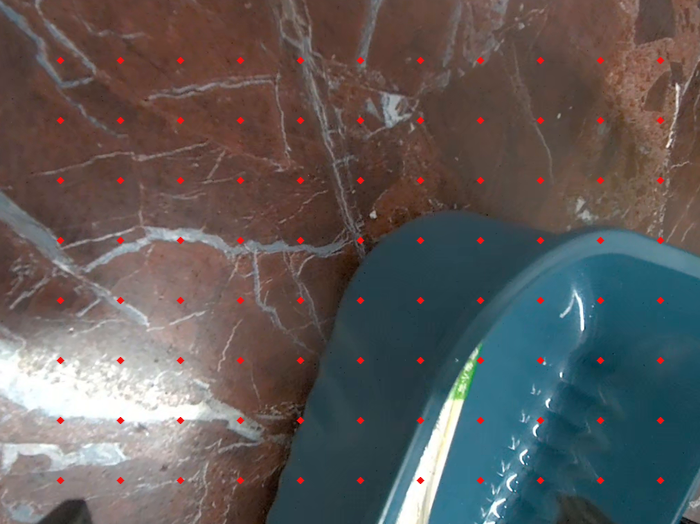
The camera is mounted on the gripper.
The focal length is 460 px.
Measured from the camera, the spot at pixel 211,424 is six inches away.
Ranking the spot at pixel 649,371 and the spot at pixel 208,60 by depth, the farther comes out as the spot at pixel 649,371.
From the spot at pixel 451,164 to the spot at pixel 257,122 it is three inches.
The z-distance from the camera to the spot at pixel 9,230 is four inches.
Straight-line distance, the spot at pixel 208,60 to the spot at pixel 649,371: eight inches.
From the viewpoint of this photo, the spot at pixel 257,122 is five inches away.
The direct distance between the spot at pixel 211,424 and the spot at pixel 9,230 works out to three inches.
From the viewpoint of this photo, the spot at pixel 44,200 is four inches away.
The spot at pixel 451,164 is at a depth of seven inches.
